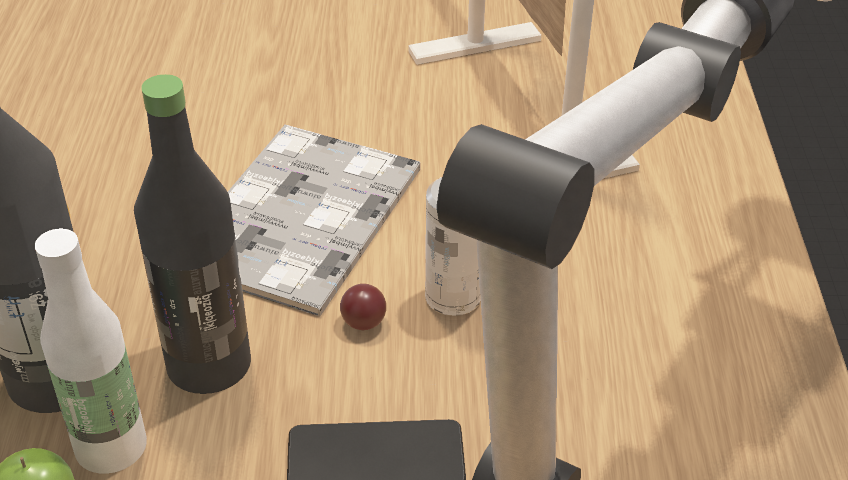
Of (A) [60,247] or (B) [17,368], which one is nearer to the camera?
(A) [60,247]

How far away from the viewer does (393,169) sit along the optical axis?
4.189ft

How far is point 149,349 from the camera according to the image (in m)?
1.101

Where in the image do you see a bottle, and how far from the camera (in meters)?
[189,252], 0.950 meters

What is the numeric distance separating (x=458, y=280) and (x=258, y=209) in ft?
0.810

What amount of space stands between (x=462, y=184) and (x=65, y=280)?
15.87 inches

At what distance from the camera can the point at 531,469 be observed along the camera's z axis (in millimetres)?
776

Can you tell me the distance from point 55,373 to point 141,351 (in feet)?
0.581

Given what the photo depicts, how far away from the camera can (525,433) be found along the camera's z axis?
29.16 inches

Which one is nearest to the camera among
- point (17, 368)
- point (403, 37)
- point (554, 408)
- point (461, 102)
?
point (554, 408)

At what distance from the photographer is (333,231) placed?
47.42 inches

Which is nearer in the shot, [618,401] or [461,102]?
[618,401]

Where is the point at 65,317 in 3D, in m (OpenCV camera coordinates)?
(-0.264, 0.057, 0.892)

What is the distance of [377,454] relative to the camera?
1.006 m

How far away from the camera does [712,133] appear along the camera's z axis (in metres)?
1.344

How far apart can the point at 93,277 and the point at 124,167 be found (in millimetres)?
168

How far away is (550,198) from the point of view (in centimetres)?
56.6

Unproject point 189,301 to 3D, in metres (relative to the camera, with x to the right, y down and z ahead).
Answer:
(-0.190, 0.050, 0.985)
